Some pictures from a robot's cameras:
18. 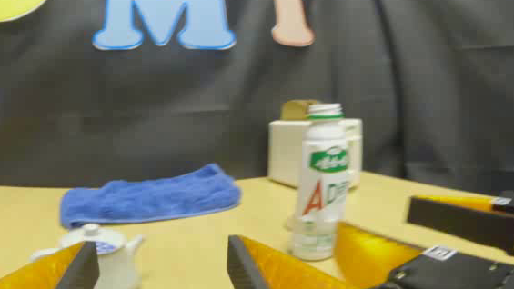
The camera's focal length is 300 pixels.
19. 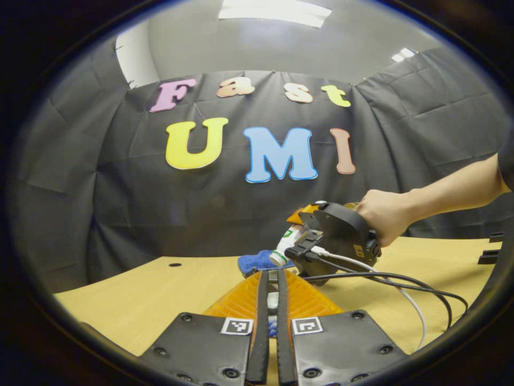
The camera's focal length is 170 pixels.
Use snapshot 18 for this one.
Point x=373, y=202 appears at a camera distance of 531 mm.
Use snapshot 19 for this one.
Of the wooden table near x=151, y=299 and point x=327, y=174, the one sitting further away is point x=327, y=174.
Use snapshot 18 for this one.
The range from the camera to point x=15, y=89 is 525 mm.
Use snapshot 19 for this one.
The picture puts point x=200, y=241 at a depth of 760 mm.
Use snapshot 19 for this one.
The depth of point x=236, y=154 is 822 mm.
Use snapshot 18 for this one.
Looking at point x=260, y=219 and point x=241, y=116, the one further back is point x=241, y=116.
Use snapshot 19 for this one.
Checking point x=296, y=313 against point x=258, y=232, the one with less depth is point x=296, y=313.
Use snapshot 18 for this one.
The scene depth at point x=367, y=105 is 871 mm.
